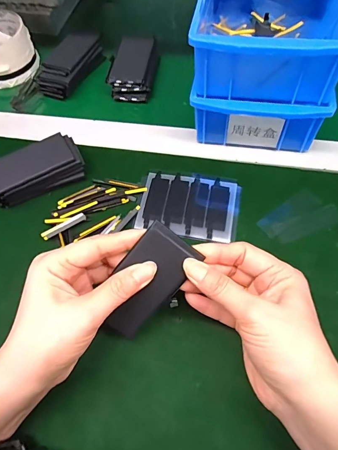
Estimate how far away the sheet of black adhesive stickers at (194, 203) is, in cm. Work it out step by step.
Opposite edges: (141, 197), (238, 216)
True size ≈ 10.0 cm
Size in pixels = √((238 - 141)² + (216 - 197)²) = 99 px
Focal length ≈ 340 px
Distance from the camera = focal length × true size / size in pixels = 340 × 10.0 / 99 = 34.3 cm
